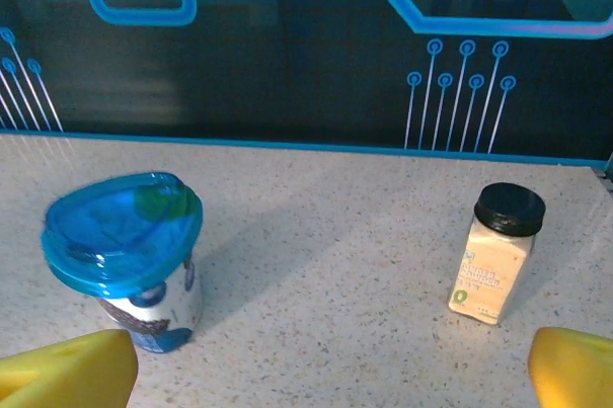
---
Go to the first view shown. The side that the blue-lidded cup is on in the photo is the left.
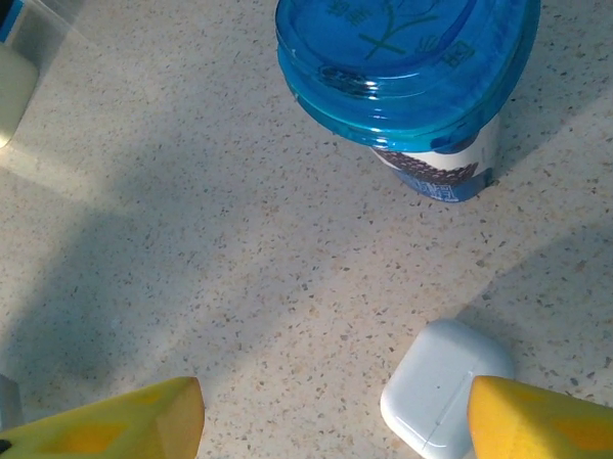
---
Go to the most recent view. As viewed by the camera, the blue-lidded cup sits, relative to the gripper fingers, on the right.
